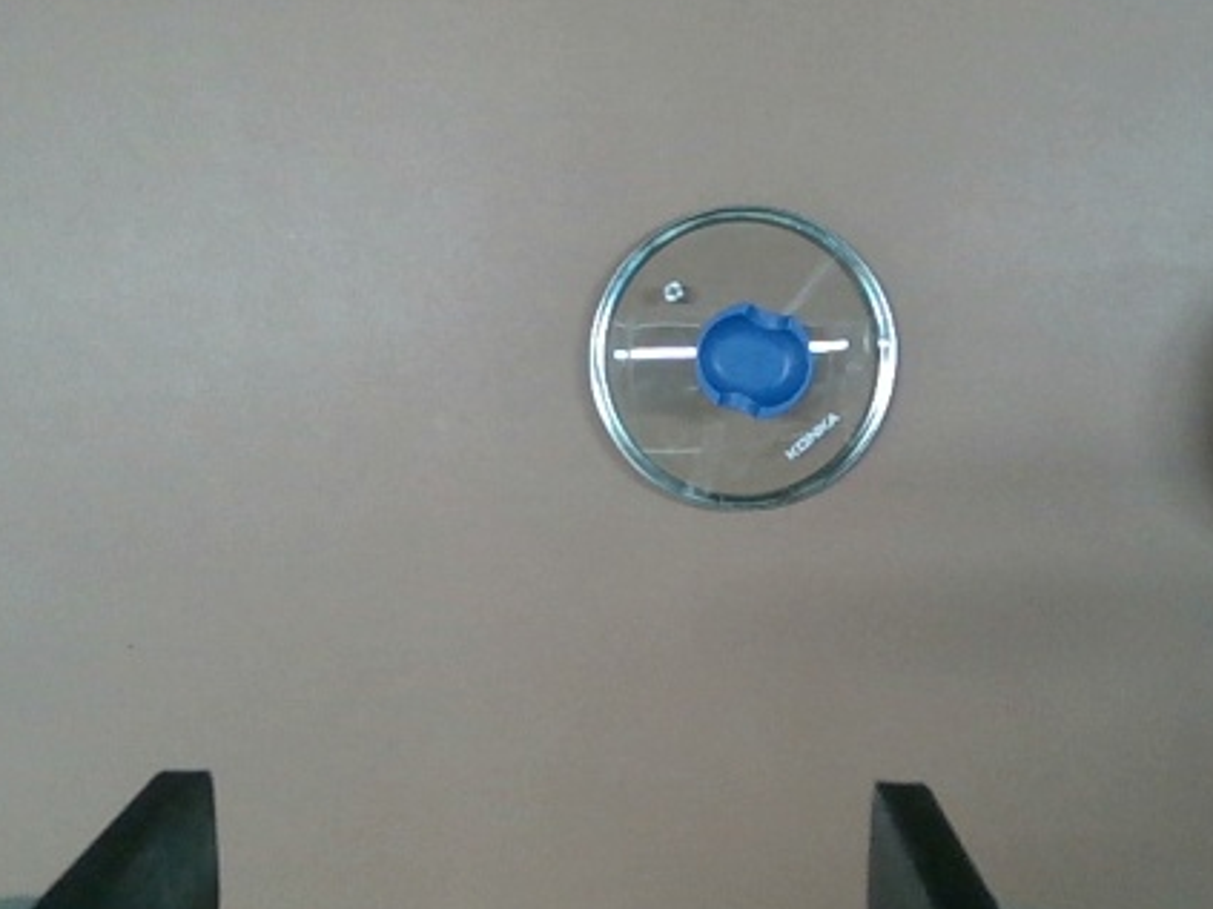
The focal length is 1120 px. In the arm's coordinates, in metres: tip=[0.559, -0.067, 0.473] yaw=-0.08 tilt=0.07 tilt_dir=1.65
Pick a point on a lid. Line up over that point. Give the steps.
Lid: at (741, 328)
Going straight down, the gripper lands at: (607, 514)
Offset right in the picture: about 0.073 m
Offset up in the picture: about 0.101 m
Picture right, in the arm's axes = (cos(yaw), sin(yaw)) = (cos(-0.08), sin(-0.08)) = (0.997, -0.080)
Picture up, in the arm's axes = (-sin(yaw), cos(yaw)) = (0.080, 0.997)
Move = offset right * picture right + offset up * picture up = 0.073 * (0.997, -0.080) + 0.101 * (0.080, 0.997) = (0.081, 0.095) m
New position = tip + move = (0.559, -0.067) + (0.081, 0.095) = (0.640, 0.028) m
Length of the move = sqrt(0.081^2 + 0.095^2) = 0.125 m
Lined up to begin with (within 0.02 m)? 0.125 >= 0.02, so no
